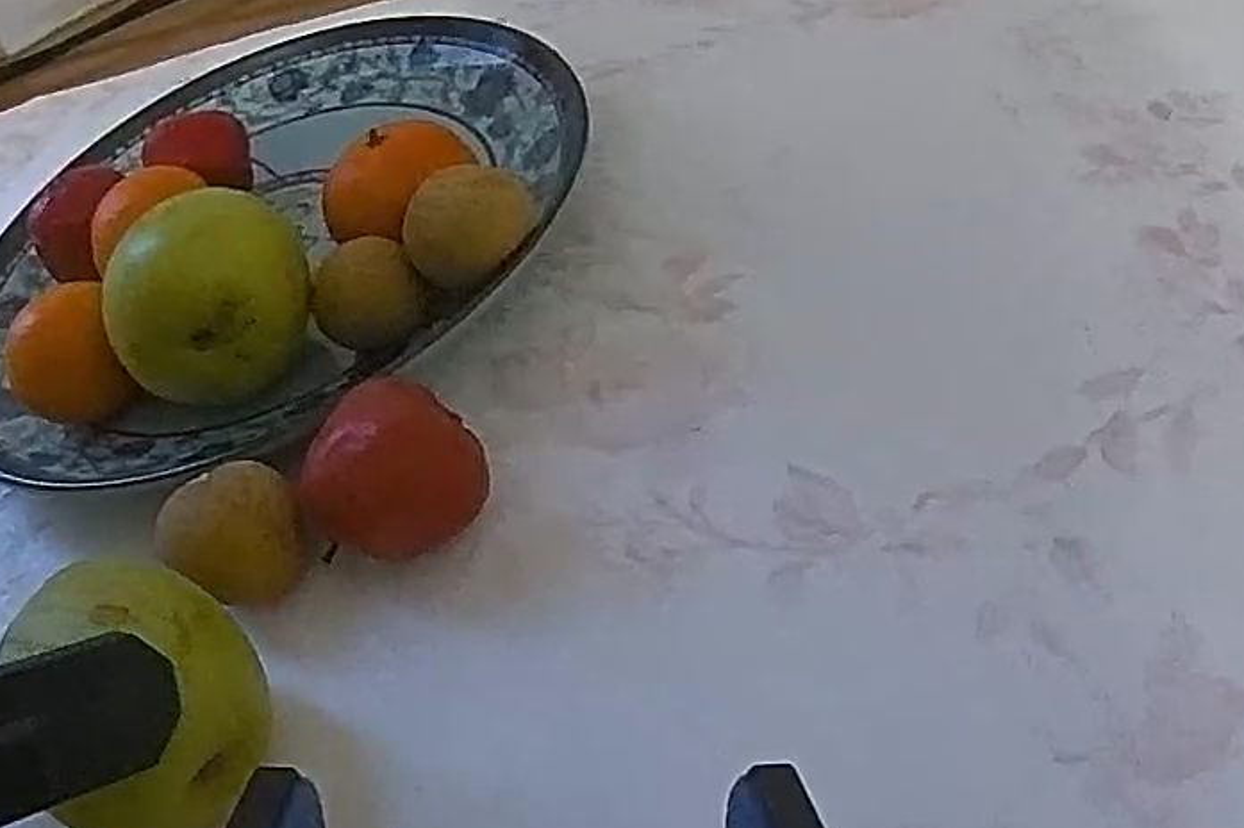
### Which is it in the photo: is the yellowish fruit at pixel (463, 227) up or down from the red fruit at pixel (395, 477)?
Up

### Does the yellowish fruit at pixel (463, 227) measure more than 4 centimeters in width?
No

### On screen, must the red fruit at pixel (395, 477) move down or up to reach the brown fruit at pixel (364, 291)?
Up

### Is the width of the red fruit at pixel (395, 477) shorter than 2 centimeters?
No

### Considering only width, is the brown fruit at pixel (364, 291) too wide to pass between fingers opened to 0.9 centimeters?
Yes

